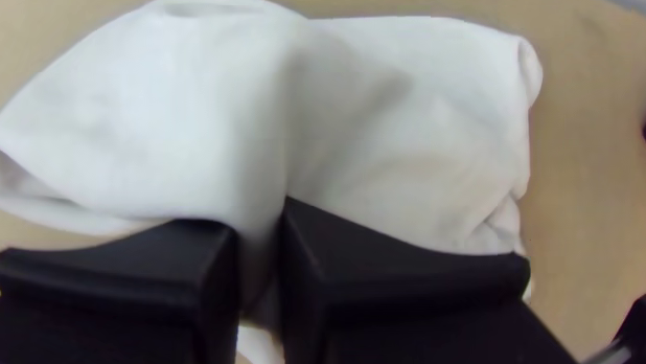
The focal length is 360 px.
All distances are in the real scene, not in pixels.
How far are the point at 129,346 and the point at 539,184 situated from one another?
0.848ft

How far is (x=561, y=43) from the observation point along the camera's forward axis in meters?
0.236

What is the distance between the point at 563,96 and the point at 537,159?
59mm

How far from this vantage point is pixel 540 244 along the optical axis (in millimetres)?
217

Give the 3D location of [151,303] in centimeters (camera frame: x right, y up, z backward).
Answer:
(-1.9, -1.5, -3.7)

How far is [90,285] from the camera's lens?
36 millimetres

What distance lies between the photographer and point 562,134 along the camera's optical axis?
0.227m

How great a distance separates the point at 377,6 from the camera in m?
0.248

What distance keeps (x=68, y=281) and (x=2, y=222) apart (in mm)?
329

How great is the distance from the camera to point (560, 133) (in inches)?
8.94

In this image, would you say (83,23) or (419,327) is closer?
(419,327)

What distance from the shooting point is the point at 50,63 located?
25.7 cm

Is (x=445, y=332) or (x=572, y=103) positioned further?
(x=572, y=103)

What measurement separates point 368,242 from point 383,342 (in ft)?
0.082

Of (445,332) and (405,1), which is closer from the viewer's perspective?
(445,332)

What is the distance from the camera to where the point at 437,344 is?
0.041 m

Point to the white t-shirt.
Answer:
(181, 100)

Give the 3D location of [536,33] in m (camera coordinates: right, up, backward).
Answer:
(0.181, 0.108, -0.239)
